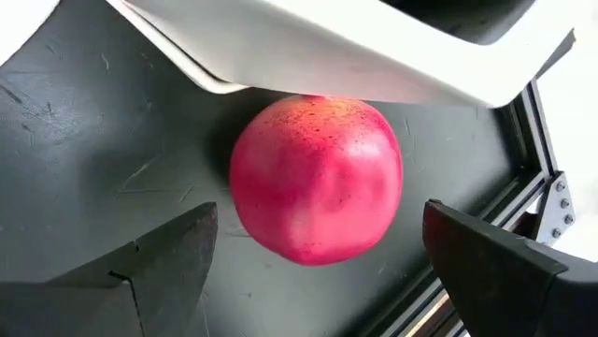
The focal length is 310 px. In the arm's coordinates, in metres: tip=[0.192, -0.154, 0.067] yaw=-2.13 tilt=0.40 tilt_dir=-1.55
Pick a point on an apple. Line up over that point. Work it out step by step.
Apple: pixel (316, 178)
Where the gripper would land: (326, 219)
Offset right in the picture ≈ -0.005 m
Offset up in the picture ≈ 0.015 m
Picture right, in the arm's axes = (cos(yaw), sin(yaw)) = (cos(-2.13), sin(-2.13)) = (-0.531, -0.848)
Picture up, in the arm's axes = (-sin(yaw), cos(yaw)) = (0.848, -0.531)
Move = offset right × picture right + offset up × picture up = -0.005 × (-0.531, -0.848) + 0.015 × (0.848, -0.531) = (0.015, -0.004) m
Target = tip + move = (0.192, -0.154) + (0.015, -0.004) = (0.207, -0.158) m
Length of the move = √(0.015² + (-0.004)²) = 0.016 m
Lined up to begin with (within 0.02 m)? 0.016 < 0.02, so yes
